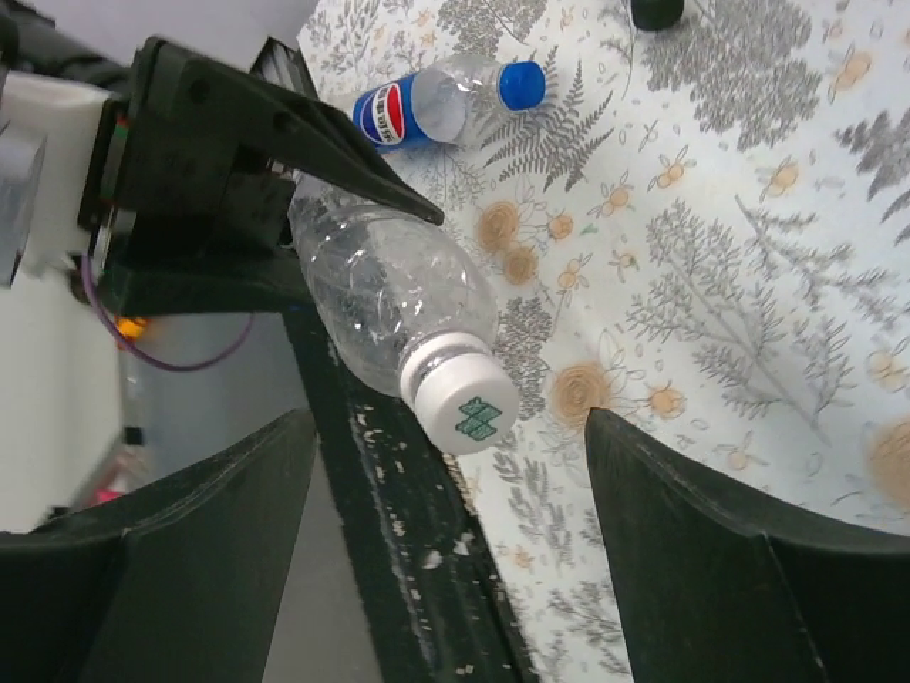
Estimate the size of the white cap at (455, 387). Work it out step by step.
Real size ~ 3.7 cm
Edges: (426, 343), (493, 444)
Apparent size = sqrt((493 - 426)**2 + (444 - 343)**2) = 121 px
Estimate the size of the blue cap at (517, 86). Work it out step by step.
Real size ~ 3.2 cm
Edges: (499, 86), (545, 86)
Apparent size = 545 - 499 = 46 px
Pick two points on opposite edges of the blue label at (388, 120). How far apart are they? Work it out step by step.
Real size ~ 4.7 cm
Edges: (381, 87), (395, 148)
Apparent size = sqrt((395 - 381)**2 + (148 - 87)**2) = 63 px
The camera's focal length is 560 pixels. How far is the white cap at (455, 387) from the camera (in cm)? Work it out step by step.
Distance from the camera = focal length * real size / apparent size = 560 * 3.7 / 121 = 17.1 cm
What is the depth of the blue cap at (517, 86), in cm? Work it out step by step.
Distance from the camera = focal length * real size / apparent size = 560 * 3.2 / 46 = 39.0 cm
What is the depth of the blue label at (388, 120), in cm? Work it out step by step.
Distance from the camera = focal length * real size / apparent size = 560 * 4.7 / 63 = 41.8 cm
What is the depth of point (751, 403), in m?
0.282
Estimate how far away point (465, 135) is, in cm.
44.7
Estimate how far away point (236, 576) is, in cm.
9.5
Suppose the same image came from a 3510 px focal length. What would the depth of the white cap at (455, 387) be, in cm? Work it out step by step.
Distance from the camera = focal length * real size / apparent size = 3510 * 3.7 / 121 = 107.3 cm
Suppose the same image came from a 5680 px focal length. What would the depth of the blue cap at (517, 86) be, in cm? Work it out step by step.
Distance from the camera = focal length * real size / apparent size = 5680 * 3.2 / 46 = 395.1 cm
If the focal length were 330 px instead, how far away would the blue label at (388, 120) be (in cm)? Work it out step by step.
Distance from the camera = focal length * real size / apparent size = 330 * 4.7 / 63 = 24.6 cm
